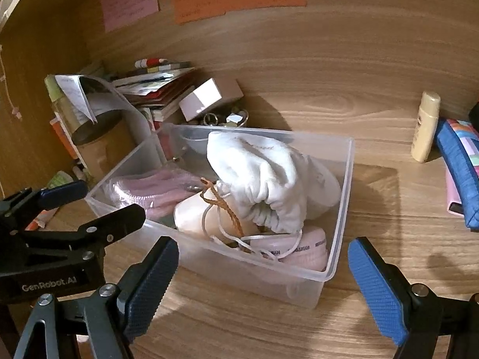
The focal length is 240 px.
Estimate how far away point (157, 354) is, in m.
0.157
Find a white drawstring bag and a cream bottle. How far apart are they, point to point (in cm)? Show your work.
White drawstring bag: at (280, 187), depth ~ 15.5 cm
Cream bottle: at (430, 103), depth ~ 24.4 cm
Offset across the image ~ 22.6 cm
Depth offset = 24.4 - 15.5 = 8.9 cm
Total distance = sqrt(offset across the image**2 + depth offset**2) = sqrt(22.6**2 + 8.9**2) = 24.3 cm
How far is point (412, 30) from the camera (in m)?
0.233
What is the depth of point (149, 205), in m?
0.203
